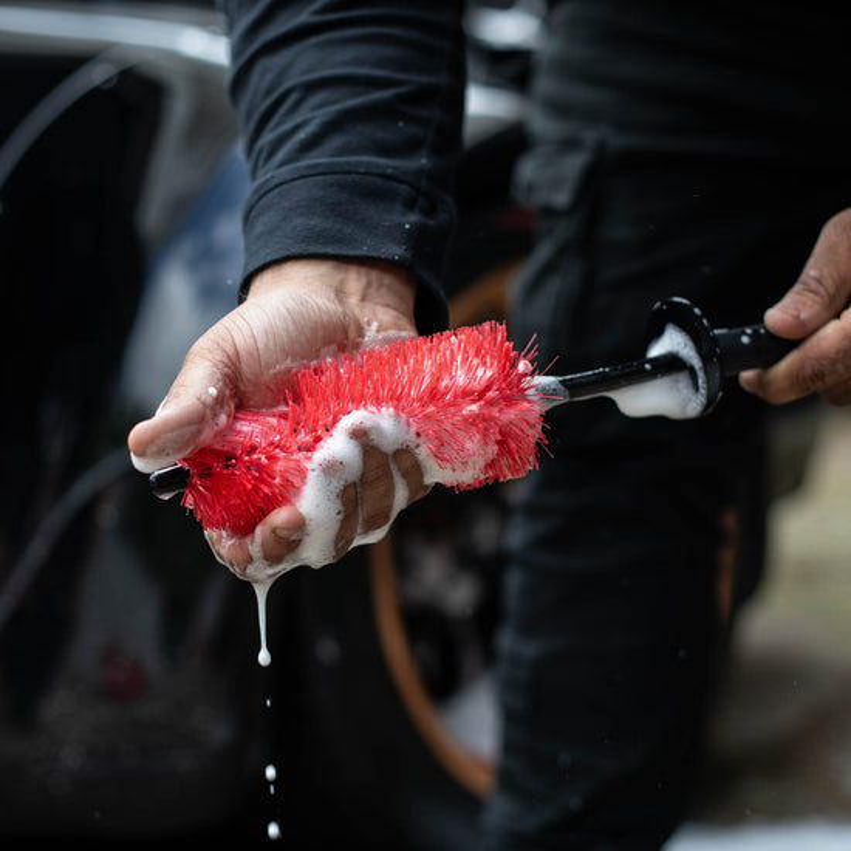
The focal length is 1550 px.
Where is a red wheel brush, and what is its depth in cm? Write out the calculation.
Pixel: (440, 415)
Opposite edges: (152, 485), (788, 341)
Size in pixels = √((788 − 152)² + (485 − 341)²) = 652 px
True size ≈ 29.0 cm
Depth = focal length × true size / size in pixels = 1550 × 29.0 / 652 = 68.9 cm
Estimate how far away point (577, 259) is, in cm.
97.2
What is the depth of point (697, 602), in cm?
97.3
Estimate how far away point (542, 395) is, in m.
0.705
